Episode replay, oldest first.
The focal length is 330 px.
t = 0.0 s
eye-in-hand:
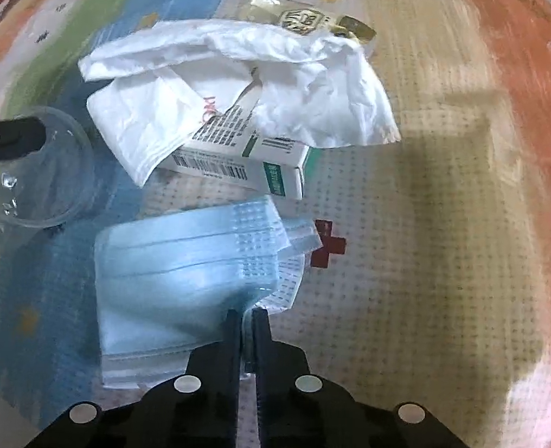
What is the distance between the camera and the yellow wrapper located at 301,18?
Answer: Approximately 0.144 meters.
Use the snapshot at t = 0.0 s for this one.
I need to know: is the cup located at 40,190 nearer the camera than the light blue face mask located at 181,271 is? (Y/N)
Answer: N.
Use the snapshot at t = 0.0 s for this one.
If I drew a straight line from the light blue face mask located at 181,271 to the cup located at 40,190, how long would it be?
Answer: Approximately 0.127 meters.
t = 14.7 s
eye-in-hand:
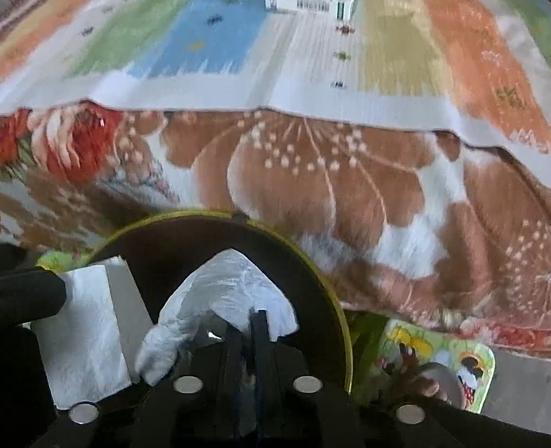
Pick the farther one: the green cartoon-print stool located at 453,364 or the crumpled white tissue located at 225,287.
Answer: The green cartoon-print stool.
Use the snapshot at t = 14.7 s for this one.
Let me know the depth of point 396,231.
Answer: Approximately 0.236 meters.
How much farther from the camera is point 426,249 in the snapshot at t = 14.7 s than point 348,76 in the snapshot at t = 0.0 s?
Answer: 0.137 meters.
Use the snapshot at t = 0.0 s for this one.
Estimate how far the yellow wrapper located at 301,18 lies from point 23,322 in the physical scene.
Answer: Approximately 0.218 meters.
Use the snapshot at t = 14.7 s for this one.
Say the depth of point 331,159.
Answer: Approximately 0.229 meters.
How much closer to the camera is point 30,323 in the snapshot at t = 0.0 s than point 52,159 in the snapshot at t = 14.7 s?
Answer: 0.136 meters.
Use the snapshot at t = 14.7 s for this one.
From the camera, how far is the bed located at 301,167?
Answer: Approximately 0.232 meters.
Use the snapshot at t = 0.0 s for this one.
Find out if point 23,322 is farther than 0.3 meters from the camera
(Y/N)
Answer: N.
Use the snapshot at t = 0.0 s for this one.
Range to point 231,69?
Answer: Approximately 0.134 meters.
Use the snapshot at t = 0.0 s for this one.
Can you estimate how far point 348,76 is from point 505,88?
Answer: Approximately 0.126 meters.
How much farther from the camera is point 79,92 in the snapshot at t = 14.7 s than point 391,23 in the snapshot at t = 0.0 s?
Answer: 0.089 meters.
